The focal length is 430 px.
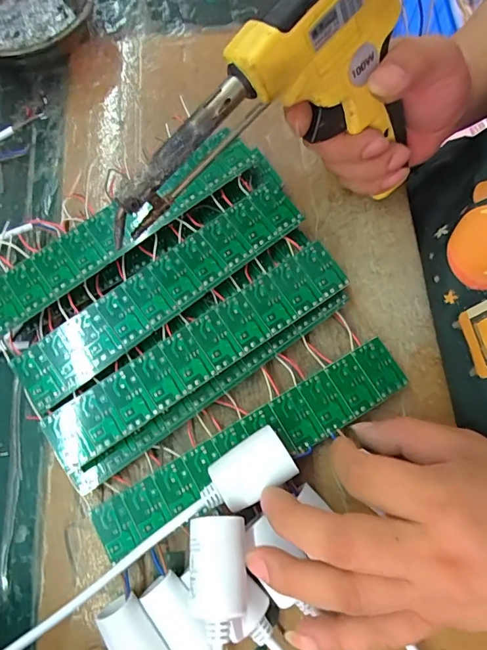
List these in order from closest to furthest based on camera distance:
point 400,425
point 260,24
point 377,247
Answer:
point 260,24, point 400,425, point 377,247

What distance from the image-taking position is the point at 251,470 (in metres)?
0.232

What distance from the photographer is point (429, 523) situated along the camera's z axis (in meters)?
0.185

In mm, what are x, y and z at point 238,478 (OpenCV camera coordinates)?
(-3, 83, 230)

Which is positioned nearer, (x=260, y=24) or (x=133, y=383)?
(x=260, y=24)

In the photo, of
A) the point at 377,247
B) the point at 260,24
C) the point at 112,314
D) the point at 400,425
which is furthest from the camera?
the point at 377,247

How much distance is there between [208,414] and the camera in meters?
0.275

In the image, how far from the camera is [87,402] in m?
0.252

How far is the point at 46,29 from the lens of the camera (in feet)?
1.205

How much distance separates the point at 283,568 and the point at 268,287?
0.506 ft

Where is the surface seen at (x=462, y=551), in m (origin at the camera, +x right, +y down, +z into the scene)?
(0.092, 0.095, 0.180)

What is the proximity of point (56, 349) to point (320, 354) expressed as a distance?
0.547 ft

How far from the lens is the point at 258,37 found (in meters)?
0.196

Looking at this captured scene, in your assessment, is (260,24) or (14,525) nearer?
(260,24)

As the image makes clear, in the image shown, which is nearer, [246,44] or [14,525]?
[246,44]

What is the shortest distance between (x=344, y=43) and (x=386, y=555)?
0.243 meters

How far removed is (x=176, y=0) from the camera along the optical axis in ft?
1.267

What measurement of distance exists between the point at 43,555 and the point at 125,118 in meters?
0.320

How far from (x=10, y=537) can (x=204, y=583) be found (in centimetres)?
13.9

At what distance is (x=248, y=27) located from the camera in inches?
7.91

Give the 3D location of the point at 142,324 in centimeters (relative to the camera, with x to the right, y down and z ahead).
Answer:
(-6.3, -0.1, 26.5)

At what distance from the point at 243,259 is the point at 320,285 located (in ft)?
0.172

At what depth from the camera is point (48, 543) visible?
258 millimetres
